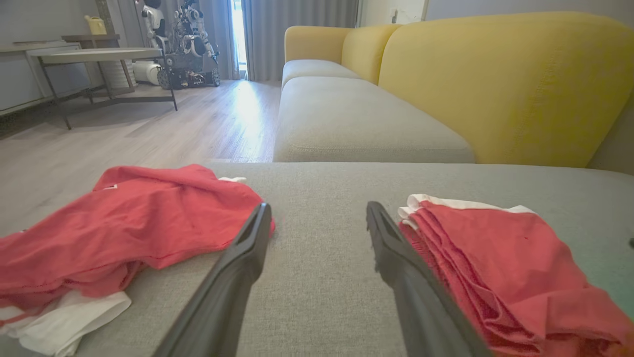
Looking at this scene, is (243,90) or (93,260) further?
(243,90)

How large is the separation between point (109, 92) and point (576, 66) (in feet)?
10.04

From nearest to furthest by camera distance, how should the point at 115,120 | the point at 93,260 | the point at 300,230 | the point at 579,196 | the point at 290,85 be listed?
1. the point at 93,260
2. the point at 300,230
3. the point at 579,196
4. the point at 290,85
5. the point at 115,120

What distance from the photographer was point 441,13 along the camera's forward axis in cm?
140.5

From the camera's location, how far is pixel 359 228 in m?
0.28

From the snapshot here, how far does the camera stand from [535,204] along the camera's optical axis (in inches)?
13.26

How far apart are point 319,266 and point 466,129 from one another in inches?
29.51

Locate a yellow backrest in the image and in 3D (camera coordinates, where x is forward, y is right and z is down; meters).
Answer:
(504,79), at (0.621, 0.502, -0.290)

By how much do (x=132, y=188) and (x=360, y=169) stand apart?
1.077 ft

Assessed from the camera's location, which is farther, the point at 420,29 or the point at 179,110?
the point at 179,110

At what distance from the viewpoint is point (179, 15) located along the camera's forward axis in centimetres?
273.0

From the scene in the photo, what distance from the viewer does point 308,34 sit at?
2545 millimetres

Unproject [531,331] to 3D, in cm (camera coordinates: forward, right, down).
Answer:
(14.0, 13.1, 8.7)

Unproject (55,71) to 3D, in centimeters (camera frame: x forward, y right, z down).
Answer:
(169.6, -195.8, -88.3)

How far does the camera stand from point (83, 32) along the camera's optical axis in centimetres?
227.7

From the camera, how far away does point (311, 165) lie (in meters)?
0.45

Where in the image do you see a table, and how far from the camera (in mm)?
[98,55], 1521 mm

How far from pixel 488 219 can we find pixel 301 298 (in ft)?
0.63

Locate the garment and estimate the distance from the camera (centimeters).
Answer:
[500,267], 18.6 centimeters

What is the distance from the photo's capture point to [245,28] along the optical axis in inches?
124.85
